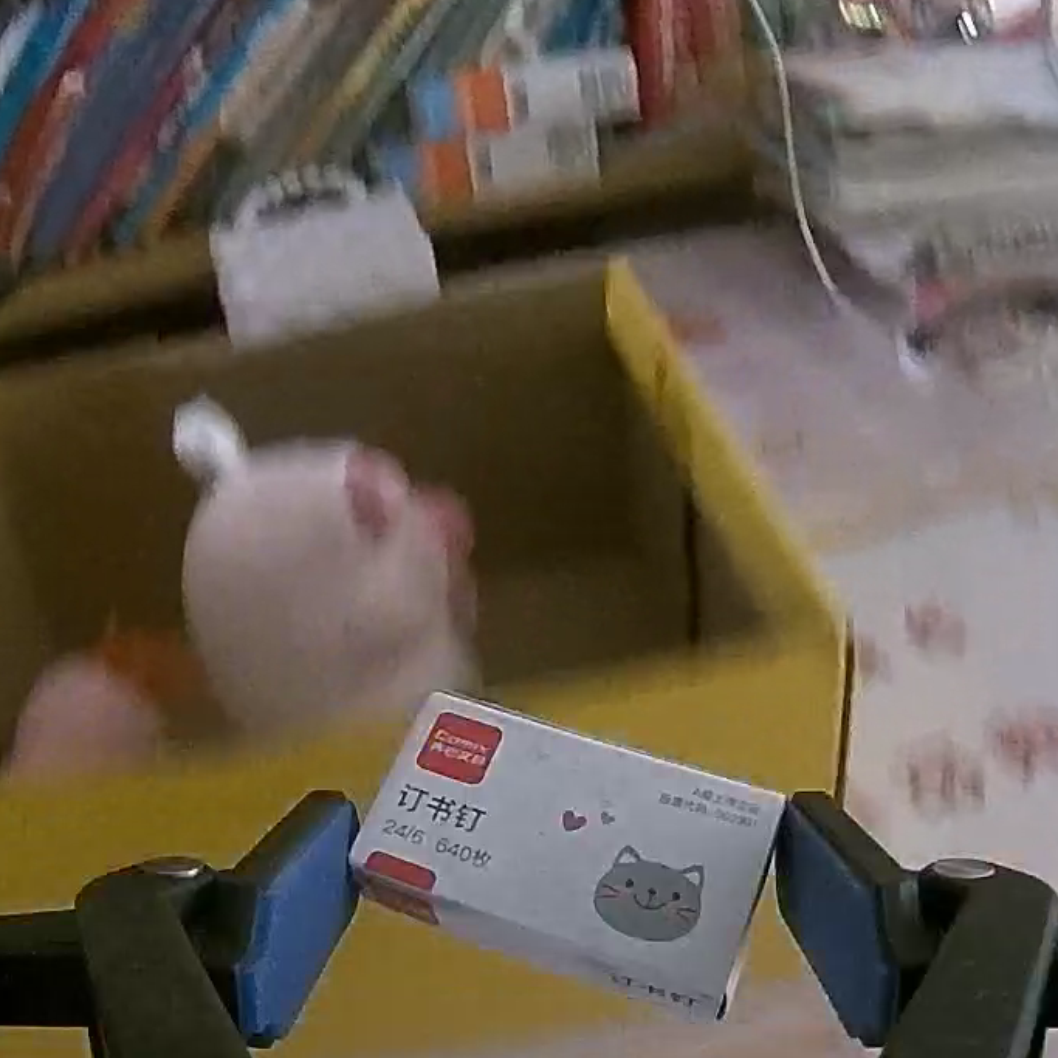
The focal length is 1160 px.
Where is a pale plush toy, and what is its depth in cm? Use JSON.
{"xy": [322, 570], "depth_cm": 28.8}
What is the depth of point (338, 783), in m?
0.212
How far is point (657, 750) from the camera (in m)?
0.225
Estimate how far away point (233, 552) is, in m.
0.297
